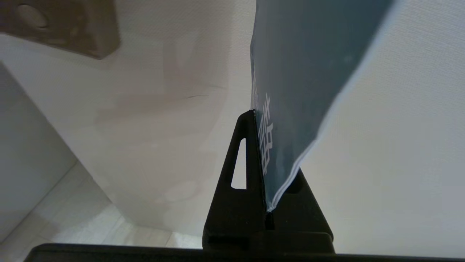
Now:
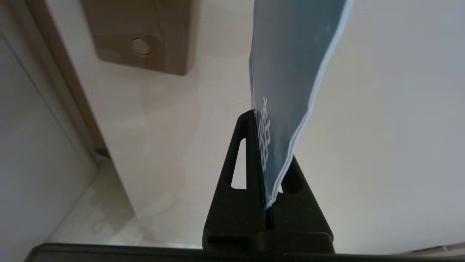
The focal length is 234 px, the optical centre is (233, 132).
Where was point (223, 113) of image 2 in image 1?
[166, 109]
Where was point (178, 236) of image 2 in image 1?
[157, 224]
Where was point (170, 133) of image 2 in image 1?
[116, 125]
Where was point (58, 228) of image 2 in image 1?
[39, 204]
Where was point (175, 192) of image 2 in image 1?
[141, 184]
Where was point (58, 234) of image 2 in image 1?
[39, 210]
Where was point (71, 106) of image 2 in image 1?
hidden
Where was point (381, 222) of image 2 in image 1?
[360, 236]
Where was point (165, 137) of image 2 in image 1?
[112, 128]
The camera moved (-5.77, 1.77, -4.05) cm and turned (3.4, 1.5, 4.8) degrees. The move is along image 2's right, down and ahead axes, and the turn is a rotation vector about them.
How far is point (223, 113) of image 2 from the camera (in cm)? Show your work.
Match in image 1: (166, 109)
Lens distortion: small
With the camera's turn undone = (166, 109) rotated by (-3.4, -1.5, -4.8) degrees = (158, 129)
Disparity in x = 158 - 223 = -65 px
Pixels from centre = 158 - 233 = -75 px
Depth = (focal length * move right - pixels from centre * move ahead) / disparity = (234 * (-5.77) - (-75) * (-4.05)) / (-65) = (-1350.18 - 303.75) / (-65) = -1653.93 / (-65) = 25.4 cm
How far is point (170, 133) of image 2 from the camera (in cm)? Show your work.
Match in image 1: (116, 125)
Lens distortion: small
With the camera's turn undone = (116, 125) rotated by (-3.4, -1.5, -4.8) degrees = (108, 149)
Disparity in x = 108 - 170 = -62 px
Pixels from centre = 108 - 233 = -125 px
Depth = (focal length * move right - pixels from centre * move ahead) / disparity = (234 * (-5.77) - (-125) * (-4.05)) / (-62) = (-1350.18 - 506.25) / (-62) = -1856.43 / (-62) = 29.9 cm
